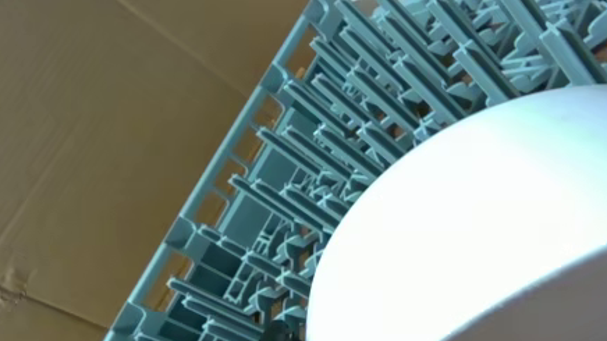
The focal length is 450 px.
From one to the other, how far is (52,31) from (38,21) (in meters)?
0.017

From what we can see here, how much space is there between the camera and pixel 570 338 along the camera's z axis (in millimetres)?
117

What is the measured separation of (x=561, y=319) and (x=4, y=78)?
0.598 m

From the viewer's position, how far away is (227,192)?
0.468 meters

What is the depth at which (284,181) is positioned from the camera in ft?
1.610

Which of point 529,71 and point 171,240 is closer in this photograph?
point 529,71

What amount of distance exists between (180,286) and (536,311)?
33.2 centimetres

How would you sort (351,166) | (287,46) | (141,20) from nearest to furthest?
(351,166), (287,46), (141,20)

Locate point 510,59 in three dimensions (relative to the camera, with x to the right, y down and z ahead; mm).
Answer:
(152, -82, 336)

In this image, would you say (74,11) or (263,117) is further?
(74,11)

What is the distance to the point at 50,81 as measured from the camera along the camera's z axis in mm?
543

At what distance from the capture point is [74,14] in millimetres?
545

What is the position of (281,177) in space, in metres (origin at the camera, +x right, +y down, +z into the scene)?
(-0.023, 0.008, 0.489)

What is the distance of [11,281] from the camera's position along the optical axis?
553 mm

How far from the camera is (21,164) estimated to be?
21.26 inches

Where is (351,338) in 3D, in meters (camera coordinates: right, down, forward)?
(0.007, 0.026, 0.068)

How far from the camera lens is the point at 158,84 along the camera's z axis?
600 mm

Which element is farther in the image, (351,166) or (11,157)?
(11,157)

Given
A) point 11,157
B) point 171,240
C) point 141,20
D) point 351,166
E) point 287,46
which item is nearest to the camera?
point 351,166

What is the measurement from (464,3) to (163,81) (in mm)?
381

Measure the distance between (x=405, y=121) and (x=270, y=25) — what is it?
35.7cm

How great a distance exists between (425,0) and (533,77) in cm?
19.9

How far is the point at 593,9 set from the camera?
30.0cm
